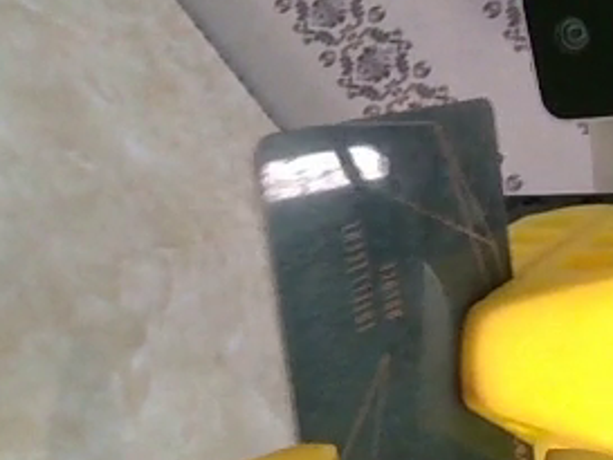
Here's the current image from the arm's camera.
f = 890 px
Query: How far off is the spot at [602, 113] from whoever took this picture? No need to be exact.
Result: 8 inches
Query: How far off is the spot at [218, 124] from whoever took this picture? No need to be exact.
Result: 24 inches
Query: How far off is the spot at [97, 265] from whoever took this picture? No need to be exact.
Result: 17 inches
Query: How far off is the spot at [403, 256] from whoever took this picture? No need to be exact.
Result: 5 inches
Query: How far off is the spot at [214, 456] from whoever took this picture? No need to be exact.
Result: 16 inches
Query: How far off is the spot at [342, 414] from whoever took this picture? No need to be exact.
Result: 4 inches
